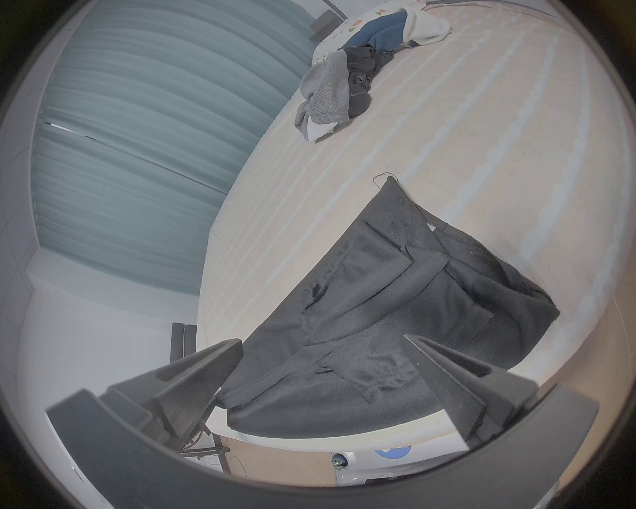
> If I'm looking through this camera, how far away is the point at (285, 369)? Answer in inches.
About 8.6 in
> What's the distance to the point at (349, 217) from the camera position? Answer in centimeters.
About 23.5 cm
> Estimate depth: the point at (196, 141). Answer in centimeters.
About 104.6 cm
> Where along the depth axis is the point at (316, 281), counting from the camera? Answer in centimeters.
About 23.4 cm
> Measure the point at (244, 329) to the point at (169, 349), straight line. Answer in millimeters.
About 2153 mm
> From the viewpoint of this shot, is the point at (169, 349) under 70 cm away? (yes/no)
No
